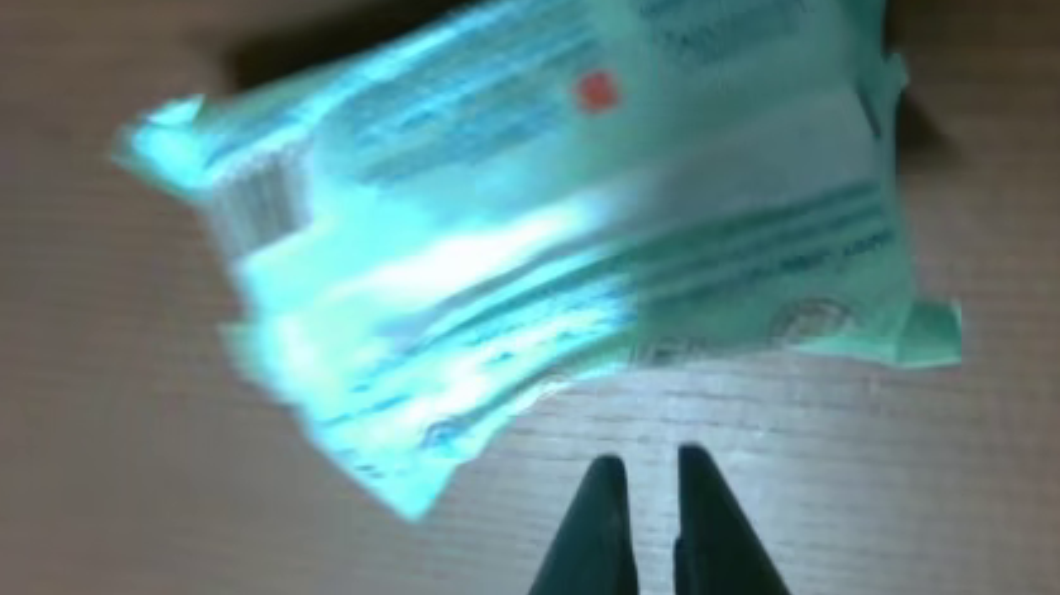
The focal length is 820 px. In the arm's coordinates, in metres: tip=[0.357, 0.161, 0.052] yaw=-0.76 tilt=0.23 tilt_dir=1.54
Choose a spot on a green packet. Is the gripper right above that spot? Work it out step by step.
Green packet: pixel (562, 251)
Spot straight below the gripper: (681, 325)
Gap right in the image ≈ -0.014 m
Gap up in the image ≈ 0.024 m
Image right, in the arm's axes = (cos(yaw), sin(yaw)) = (cos(-0.76), sin(-0.76)) = (0.725, -0.689)
Image up, in the arm's axes = (-sin(yaw), cos(yaw)) = (0.689, 0.725)
Move = gap right * image right + gap up * image up = -0.014 * (0.725, -0.689) + 0.024 * (0.689, 0.725) = (0.006, 0.027) m
Goal = tip + move = (0.357, 0.161) + (0.006, 0.027) = (0.363, 0.188) m
Distance to move = sqrt(0.006^2 + 0.027^2) = 0.028 m
Lined up (within 0.02 m)? 0.028 >= 0.02, so no
